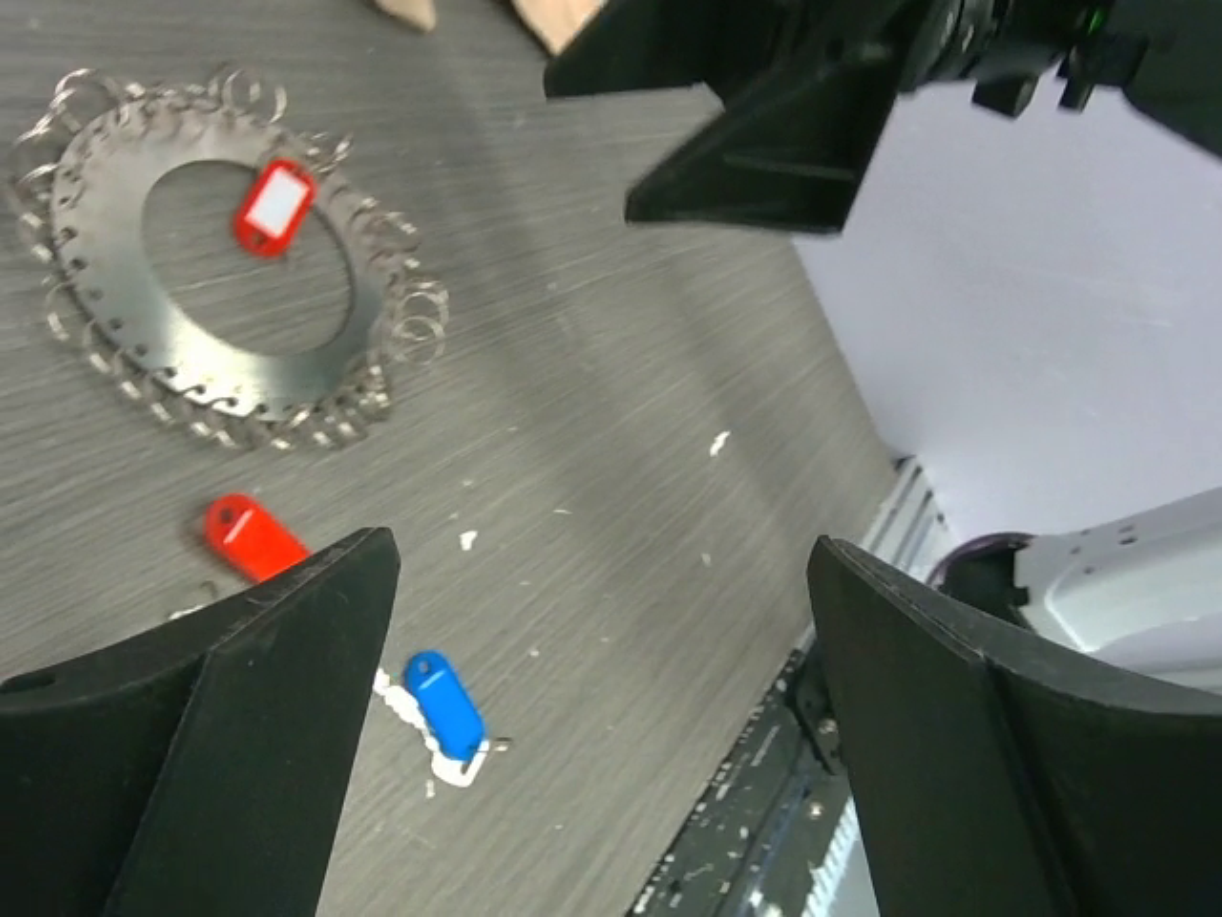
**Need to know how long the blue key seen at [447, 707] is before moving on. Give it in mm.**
I make the blue key seen at [447, 707] about 48 mm.

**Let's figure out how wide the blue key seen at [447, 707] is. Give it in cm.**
Probably around 1.9 cm.

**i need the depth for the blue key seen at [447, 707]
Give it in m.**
The depth is 0.307 m.

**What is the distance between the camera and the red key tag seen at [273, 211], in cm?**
Estimated at 31.2 cm.

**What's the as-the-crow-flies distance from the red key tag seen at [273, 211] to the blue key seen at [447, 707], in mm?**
Best guess: 219 mm.

